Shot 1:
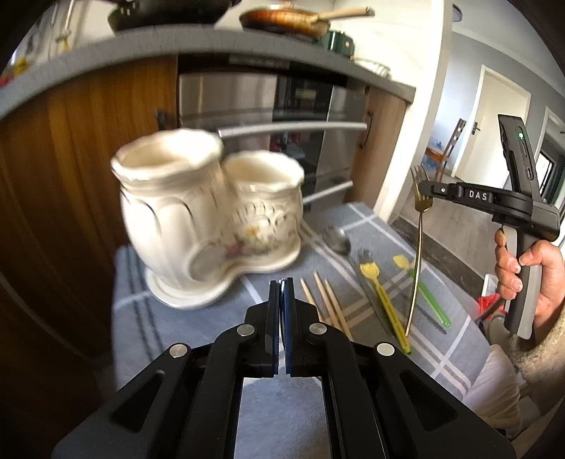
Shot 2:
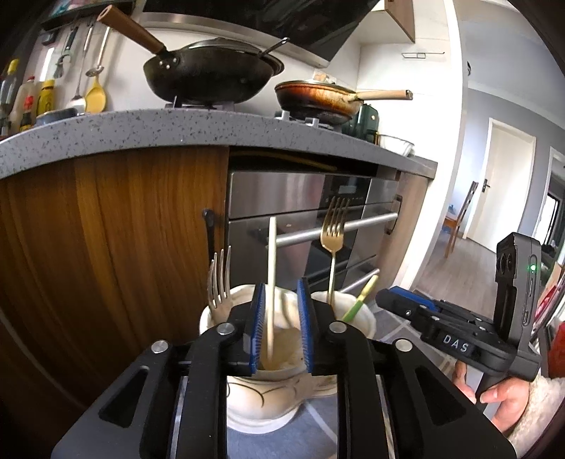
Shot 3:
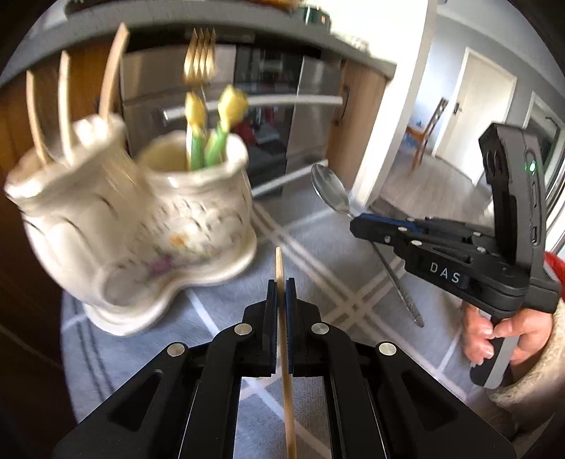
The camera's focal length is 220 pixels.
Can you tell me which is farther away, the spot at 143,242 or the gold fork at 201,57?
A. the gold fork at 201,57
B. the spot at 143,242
A
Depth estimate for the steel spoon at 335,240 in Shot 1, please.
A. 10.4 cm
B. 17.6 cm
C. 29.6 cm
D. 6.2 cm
C
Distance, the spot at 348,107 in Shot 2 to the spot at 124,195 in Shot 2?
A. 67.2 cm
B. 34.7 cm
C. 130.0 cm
A
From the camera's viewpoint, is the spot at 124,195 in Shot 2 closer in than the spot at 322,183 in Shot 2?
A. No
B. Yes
B
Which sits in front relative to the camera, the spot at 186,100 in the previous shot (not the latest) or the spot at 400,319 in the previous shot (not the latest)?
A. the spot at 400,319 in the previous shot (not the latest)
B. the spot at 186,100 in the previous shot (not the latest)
A
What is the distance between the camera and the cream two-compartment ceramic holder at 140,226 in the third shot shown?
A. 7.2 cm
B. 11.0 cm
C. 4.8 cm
B
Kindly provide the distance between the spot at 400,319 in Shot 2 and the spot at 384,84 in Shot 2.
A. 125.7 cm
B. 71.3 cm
A
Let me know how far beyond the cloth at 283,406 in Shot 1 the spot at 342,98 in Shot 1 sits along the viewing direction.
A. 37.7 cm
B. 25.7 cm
A
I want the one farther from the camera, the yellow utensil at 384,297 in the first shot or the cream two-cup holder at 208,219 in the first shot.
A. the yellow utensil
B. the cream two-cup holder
A
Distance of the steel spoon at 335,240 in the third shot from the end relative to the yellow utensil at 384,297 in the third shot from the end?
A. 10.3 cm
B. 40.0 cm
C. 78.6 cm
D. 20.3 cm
A
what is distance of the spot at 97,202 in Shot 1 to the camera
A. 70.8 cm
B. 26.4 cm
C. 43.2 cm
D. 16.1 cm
B
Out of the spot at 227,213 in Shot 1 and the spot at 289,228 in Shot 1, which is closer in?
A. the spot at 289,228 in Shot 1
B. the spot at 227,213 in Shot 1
B
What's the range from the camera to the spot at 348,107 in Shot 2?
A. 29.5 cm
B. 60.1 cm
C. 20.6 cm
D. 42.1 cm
B
